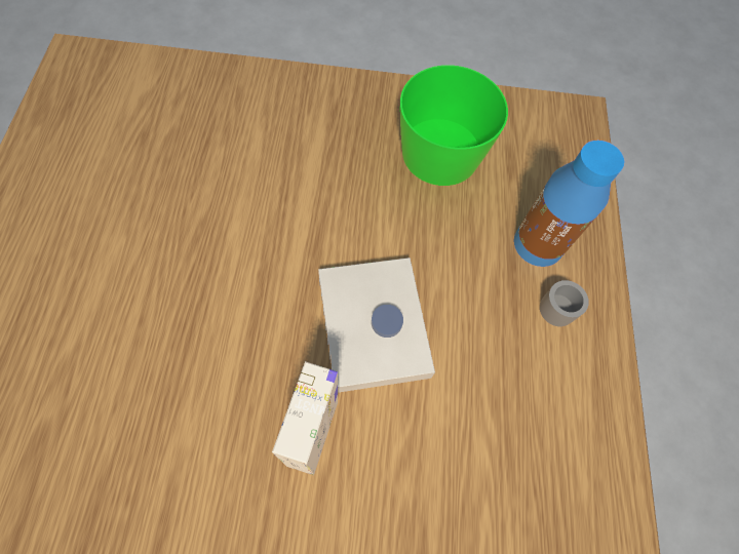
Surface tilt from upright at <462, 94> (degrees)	8
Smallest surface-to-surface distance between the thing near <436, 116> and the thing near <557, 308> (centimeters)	13
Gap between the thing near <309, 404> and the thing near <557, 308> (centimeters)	19
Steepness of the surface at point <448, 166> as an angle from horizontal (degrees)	82
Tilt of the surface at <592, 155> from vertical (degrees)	90
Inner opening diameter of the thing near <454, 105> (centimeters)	9
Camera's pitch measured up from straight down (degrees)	25
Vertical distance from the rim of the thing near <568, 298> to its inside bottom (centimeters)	2
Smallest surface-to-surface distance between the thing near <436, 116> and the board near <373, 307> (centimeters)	9
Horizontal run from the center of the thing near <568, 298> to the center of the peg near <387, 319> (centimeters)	15
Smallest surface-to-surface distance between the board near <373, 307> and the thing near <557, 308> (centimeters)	10
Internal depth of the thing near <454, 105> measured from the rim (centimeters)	6
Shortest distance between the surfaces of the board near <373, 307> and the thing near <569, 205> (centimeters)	10
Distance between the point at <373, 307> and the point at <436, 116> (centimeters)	22
